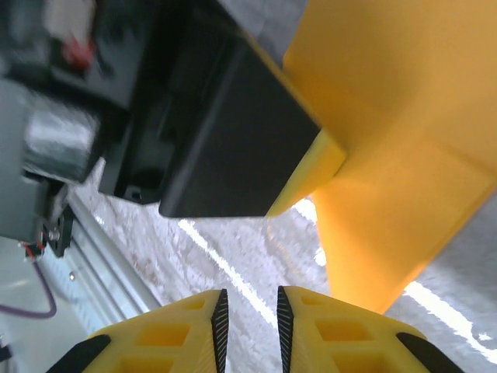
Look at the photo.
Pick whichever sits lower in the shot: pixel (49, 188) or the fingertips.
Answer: the fingertips
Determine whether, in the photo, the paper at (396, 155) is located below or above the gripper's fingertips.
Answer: above
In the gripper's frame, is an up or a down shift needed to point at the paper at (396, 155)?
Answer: up
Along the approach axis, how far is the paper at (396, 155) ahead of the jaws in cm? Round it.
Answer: 4
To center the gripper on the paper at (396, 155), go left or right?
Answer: right
